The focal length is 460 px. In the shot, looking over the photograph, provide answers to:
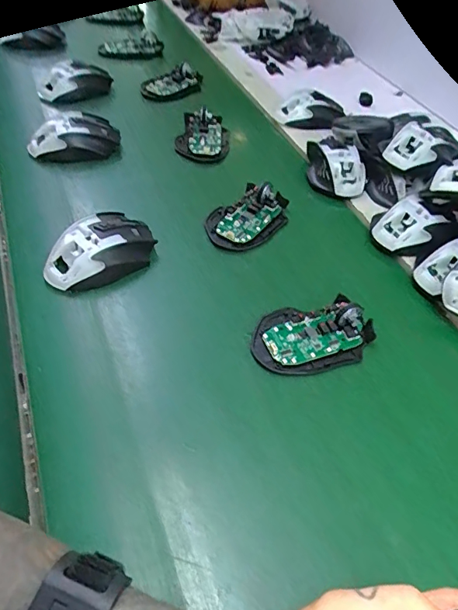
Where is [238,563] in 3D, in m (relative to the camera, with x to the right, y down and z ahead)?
(0.006, 0.173, 0.305)

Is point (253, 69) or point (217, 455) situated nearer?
point (217, 455)

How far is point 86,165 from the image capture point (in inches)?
23.39

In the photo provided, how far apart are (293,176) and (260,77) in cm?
32.7

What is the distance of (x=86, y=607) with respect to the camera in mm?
212

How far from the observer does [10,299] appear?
1.424ft

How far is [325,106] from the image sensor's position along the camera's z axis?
709 mm

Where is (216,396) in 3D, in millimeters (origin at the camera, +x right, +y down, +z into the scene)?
(-11, 79, 389)

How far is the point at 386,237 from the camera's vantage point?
51.5 cm

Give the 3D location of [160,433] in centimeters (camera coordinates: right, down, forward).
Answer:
(-5.4, 10.1, 35.7)

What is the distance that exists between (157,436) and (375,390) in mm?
193

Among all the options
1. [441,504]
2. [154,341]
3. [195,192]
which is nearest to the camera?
[441,504]

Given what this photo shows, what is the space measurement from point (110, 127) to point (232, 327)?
14.56 inches

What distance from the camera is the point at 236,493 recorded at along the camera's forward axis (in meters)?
0.34

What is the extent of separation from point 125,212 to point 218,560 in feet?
1.17

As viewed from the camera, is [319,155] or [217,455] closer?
[217,455]

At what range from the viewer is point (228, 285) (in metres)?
0.47

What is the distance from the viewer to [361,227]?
56.3 centimetres

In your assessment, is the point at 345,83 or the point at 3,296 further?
the point at 345,83

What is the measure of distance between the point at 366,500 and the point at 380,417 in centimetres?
7.2

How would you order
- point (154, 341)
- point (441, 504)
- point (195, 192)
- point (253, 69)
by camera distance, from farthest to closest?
point (253, 69) → point (195, 192) → point (154, 341) → point (441, 504)

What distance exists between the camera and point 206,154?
62.5 centimetres

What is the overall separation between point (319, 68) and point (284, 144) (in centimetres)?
33.0
